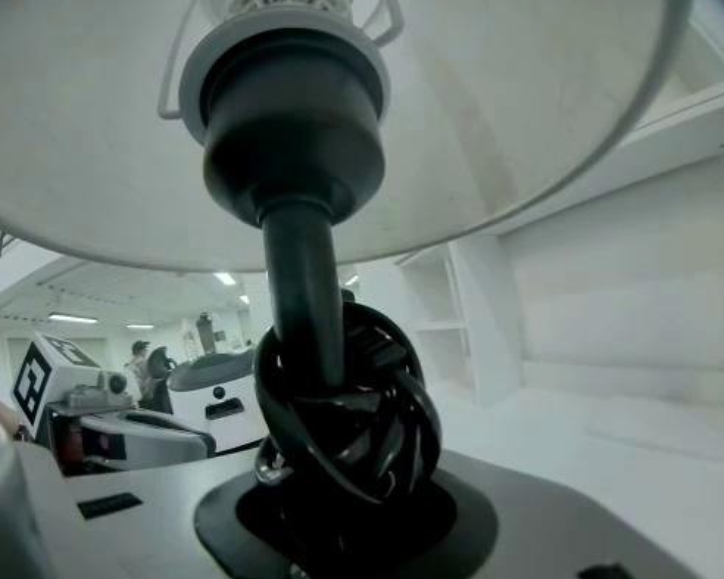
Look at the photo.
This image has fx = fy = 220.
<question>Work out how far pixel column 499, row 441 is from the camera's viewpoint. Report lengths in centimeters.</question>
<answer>37.6 centimeters.</answer>
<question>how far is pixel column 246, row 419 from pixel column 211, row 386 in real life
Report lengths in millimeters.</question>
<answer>208 millimeters.</answer>
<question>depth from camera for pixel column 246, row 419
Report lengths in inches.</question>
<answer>31.1 inches.</answer>
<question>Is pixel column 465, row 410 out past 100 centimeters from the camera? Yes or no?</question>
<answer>No.</answer>
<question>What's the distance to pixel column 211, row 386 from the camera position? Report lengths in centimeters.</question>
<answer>76.0 centimeters.</answer>
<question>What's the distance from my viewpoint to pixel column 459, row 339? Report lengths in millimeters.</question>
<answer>866 millimeters.</answer>
